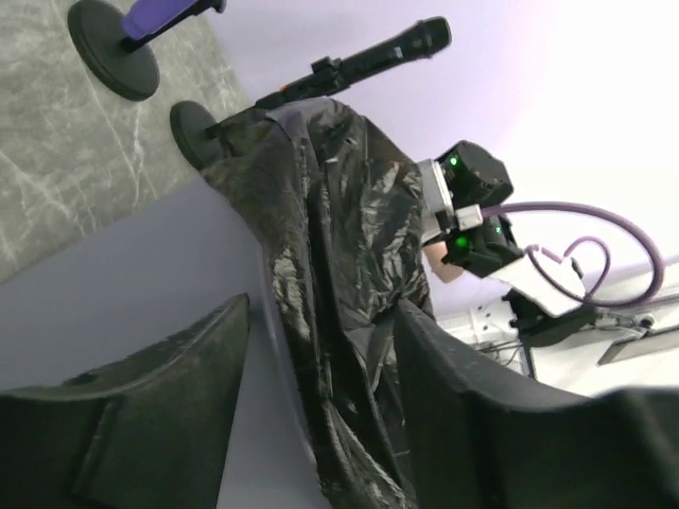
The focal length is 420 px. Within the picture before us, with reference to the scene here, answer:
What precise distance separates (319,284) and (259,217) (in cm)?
3.5

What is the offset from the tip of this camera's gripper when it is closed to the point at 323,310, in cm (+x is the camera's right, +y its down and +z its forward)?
(0.0, 0.3, 1.3)

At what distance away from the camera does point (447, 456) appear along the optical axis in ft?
0.252

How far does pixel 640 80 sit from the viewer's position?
73.3 cm

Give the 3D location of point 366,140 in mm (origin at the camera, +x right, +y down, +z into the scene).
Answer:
(15, -62, 222)

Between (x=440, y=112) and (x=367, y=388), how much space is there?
29.40 inches

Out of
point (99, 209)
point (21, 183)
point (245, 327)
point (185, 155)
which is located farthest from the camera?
point (185, 155)

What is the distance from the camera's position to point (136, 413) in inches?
2.62

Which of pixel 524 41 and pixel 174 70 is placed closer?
pixel 174 70

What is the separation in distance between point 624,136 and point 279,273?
0.885 m

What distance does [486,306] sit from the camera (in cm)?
66.8

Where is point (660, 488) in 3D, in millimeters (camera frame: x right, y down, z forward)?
(25, 18, 32)

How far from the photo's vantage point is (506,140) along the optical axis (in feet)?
2.664

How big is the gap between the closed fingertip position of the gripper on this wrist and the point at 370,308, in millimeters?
38

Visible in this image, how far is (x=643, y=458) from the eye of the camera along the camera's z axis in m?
0.033

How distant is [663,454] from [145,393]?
0.228 feet

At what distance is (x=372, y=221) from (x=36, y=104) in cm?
36.6

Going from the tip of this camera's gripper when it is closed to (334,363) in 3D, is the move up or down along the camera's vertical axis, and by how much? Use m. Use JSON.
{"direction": "down", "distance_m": 0.023}

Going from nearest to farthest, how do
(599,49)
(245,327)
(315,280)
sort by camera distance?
1. (245,327)
2. (315,280)
3. (599,49)

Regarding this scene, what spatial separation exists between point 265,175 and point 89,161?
1.128 ft

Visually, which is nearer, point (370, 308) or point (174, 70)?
point (370, 308)

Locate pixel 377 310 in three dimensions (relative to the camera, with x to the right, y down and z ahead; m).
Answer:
(0.017, 0.023, 0.184)

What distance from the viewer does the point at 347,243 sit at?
0.603 feet

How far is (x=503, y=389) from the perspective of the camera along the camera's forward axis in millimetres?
71

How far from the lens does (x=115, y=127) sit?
46.1 centimetres

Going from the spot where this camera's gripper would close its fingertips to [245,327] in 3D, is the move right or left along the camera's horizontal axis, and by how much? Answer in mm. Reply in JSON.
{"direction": "left", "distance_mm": 25}

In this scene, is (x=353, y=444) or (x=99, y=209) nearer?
(x=353, y=444)
